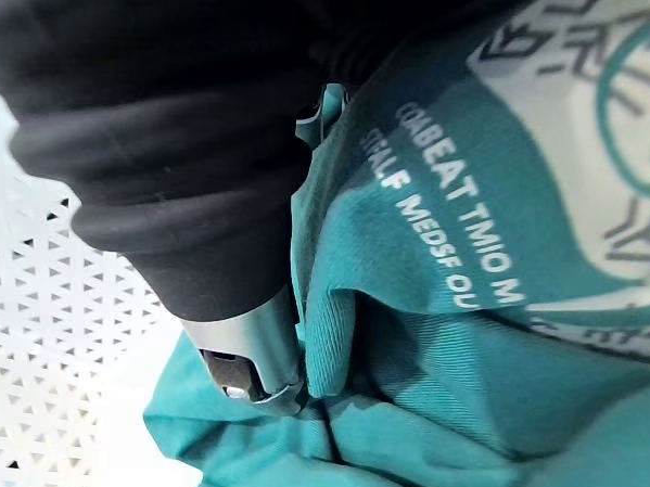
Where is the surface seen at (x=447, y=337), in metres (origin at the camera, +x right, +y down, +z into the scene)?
(0.028, 0.022, 0.076)

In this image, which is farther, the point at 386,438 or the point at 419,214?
the point at 386,438

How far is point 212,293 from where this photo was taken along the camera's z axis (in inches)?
2.42

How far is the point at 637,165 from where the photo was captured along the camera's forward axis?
61 mm

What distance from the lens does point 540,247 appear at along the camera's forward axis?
0.218 feet

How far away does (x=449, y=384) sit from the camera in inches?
3.18

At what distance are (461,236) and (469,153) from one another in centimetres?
1.6

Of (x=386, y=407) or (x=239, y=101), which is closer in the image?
(x=239, y=101)

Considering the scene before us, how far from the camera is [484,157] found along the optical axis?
0.06 m

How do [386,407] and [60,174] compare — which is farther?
[386,407]

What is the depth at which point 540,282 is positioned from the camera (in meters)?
0.07

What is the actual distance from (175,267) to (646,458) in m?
0.10

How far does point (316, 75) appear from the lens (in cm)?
6.2

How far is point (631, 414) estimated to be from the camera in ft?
0.23

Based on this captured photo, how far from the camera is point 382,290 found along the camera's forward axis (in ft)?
0.22

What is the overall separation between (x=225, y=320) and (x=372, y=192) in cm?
3.9

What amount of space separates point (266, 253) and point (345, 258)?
0.052 ft

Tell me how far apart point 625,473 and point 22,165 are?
12.8cm

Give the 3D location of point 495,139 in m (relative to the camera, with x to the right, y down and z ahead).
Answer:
(0.032, -0.019, 0.063)

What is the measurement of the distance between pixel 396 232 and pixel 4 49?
0.06 metres

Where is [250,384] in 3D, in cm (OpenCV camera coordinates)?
(-1.8, 3.4, 7.6)
